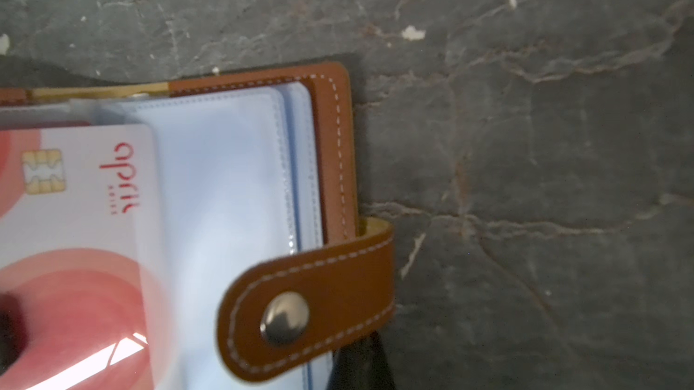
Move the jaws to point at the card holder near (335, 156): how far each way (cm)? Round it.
1 centimeter left / 5 centimeters up
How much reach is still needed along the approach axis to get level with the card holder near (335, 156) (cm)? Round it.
about 2 centimeters
